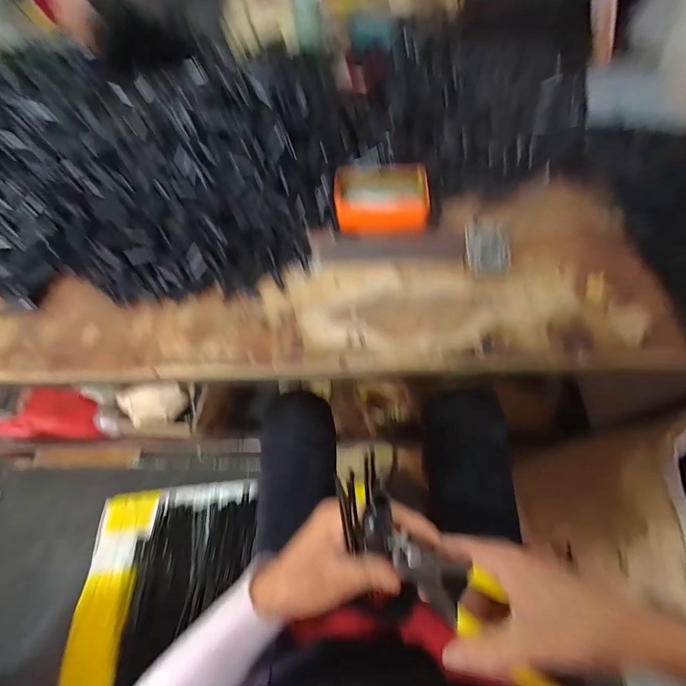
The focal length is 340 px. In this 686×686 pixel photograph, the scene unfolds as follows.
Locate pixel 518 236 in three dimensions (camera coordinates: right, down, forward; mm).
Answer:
(261, -159, 510)

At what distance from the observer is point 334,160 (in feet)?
1.877

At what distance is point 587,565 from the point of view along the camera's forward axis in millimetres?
543

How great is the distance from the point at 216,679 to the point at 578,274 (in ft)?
2.005

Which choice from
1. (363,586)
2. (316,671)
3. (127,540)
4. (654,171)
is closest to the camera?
(363,586)

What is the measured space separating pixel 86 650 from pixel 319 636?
913 mm

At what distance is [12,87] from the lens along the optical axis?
70.1 cm

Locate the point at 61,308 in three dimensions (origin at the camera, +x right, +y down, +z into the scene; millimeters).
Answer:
(-433, -52, 527)

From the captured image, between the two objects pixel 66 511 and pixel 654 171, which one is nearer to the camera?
pixel 654 171

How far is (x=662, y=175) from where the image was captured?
51.5cm

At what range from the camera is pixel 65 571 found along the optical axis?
1057mm

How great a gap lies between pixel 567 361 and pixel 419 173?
0.355 meters

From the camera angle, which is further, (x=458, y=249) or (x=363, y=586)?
(x=458, y=249)

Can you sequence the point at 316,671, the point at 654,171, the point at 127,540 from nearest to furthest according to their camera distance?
1. the point at 316,671
2. the point at 654,171
3. the point at 127,540

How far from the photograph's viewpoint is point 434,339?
46.1cm

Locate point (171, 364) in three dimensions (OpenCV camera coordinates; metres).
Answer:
(-0.239, 0.030, 0.479)

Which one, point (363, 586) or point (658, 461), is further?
point (658, 461)

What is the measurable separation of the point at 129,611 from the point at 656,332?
4.344 ft

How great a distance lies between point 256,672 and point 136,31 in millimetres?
1091

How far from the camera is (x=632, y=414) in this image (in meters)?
0.753

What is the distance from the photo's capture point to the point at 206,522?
1032 millimetres

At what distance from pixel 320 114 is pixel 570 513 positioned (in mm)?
813

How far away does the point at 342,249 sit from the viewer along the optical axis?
1.790ft
